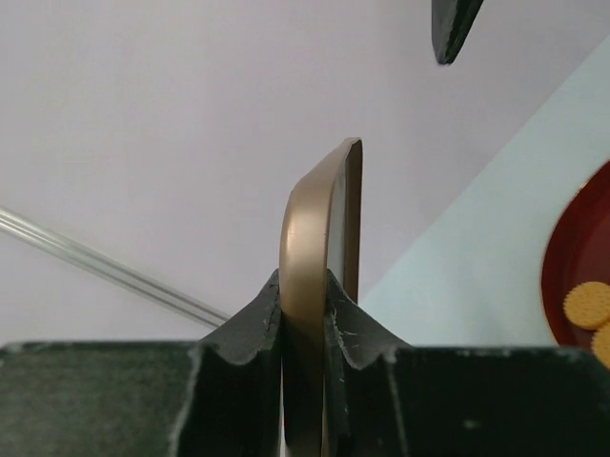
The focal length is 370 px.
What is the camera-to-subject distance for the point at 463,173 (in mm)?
635

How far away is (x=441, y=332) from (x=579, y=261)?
0.667 ft

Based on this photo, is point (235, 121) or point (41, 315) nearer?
point (235, 121)

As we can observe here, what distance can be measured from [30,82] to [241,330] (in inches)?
28.04

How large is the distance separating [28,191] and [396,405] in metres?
0.849

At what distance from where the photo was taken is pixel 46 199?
2.284 feet

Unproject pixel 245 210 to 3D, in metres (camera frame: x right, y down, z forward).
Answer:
(-0.116, -0.038, 0.689)

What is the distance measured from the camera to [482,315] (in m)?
0.478

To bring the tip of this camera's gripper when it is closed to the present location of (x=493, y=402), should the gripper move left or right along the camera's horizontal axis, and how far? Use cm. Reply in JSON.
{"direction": "right", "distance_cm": 1.8}

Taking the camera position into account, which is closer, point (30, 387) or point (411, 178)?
point (30, 387)

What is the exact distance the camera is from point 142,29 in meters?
0.543

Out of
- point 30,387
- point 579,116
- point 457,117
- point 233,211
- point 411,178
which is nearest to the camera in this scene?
point 30,387

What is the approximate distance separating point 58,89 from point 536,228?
739 mm

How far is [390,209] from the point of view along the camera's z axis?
675mm

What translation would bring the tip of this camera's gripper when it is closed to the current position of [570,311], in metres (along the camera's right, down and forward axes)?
(0.260, 0.061, 0.213)

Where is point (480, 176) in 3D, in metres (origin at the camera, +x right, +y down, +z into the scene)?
(0.292, -0.093, 0.626)

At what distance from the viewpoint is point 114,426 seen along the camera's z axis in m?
0.030

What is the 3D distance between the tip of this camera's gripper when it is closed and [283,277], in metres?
0.050

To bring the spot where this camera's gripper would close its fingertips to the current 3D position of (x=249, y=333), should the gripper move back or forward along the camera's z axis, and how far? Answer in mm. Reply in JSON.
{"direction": "back", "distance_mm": 66}

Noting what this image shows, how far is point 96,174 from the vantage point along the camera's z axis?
2.184 feet

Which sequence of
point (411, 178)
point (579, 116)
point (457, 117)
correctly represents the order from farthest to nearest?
point (411, 178), point (457, 117), point (579, 116)

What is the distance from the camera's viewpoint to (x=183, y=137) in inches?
24.57

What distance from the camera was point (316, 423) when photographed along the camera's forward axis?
0.101 metres

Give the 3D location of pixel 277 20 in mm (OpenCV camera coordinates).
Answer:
(-44, -303, 530)

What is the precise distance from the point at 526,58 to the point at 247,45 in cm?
41.2

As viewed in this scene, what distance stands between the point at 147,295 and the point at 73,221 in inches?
8.02
